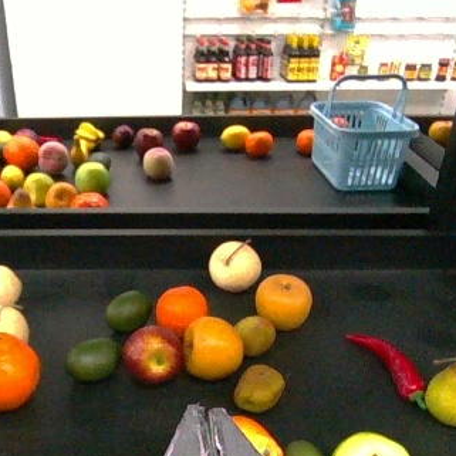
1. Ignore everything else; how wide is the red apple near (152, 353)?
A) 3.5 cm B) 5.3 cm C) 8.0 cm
C
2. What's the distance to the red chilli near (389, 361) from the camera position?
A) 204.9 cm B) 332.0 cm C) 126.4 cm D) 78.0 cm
D
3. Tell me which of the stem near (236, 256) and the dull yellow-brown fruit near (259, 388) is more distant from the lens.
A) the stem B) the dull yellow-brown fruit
A
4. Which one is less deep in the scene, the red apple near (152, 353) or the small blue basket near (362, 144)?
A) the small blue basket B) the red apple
B
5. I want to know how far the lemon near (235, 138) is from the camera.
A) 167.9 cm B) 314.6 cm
A
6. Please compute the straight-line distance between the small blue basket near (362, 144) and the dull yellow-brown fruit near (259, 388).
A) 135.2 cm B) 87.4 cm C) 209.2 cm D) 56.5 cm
B
